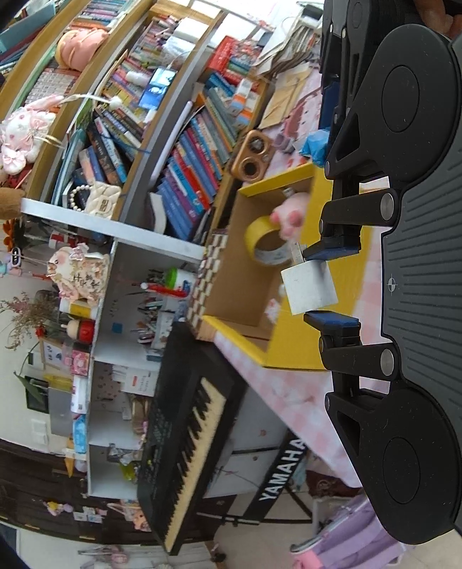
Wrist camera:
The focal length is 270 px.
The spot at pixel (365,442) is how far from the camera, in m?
0.062 meters
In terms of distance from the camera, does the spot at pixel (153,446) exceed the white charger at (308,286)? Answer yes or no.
yes
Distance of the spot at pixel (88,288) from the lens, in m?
0.628 meters
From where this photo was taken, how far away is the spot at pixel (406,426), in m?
0.047 meters
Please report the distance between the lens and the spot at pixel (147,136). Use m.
0.643 meters
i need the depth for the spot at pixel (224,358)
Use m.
0.600 meters
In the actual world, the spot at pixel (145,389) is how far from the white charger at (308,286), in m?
0.907 meters
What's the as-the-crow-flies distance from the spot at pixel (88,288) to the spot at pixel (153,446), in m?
0.558 meters
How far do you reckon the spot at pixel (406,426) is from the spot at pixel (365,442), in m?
0.019 meters
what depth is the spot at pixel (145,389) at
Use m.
0.859 meters
